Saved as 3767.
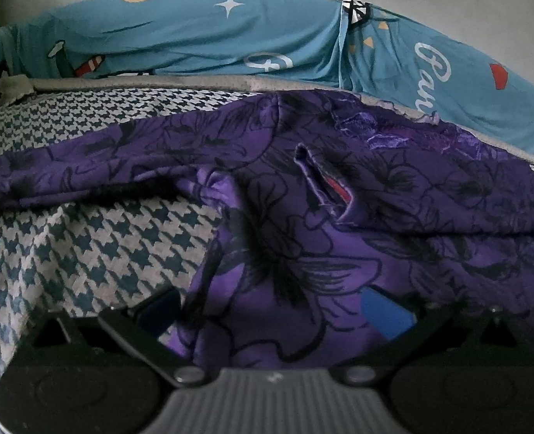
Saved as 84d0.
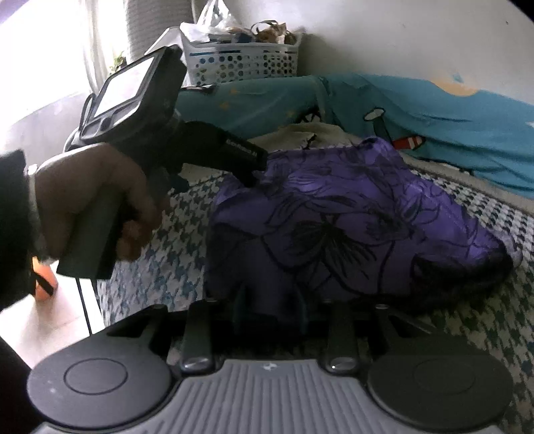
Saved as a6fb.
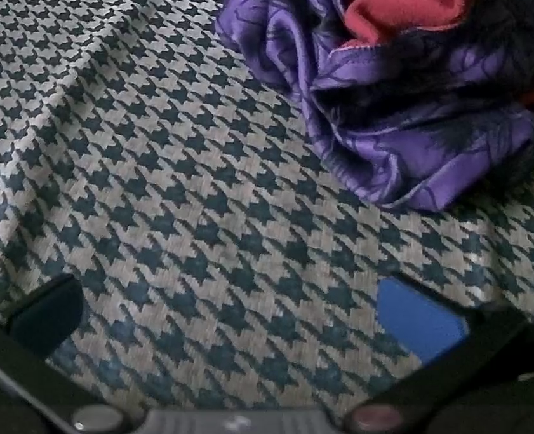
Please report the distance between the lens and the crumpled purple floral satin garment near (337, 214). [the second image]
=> 19.1 cm
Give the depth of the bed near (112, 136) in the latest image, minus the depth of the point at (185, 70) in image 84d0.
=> 12.2 cm
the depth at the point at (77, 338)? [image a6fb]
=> 21.1 cm
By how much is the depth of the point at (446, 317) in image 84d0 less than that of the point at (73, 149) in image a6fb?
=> 13.5 cm
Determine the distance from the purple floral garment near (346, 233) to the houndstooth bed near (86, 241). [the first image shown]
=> 18.8 cm
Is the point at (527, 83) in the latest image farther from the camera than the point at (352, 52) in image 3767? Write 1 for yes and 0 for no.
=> 0
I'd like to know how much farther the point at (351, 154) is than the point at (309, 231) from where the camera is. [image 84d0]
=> 13.1 cm
